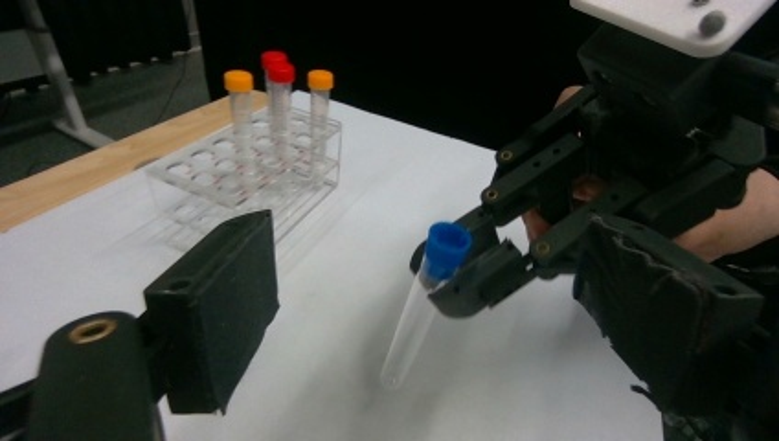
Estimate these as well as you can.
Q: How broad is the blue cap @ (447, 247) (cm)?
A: about 1.5 centimetres
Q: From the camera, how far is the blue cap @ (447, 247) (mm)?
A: about 148 millimetres
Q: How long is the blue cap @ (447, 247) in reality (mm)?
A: about 23 millimetres
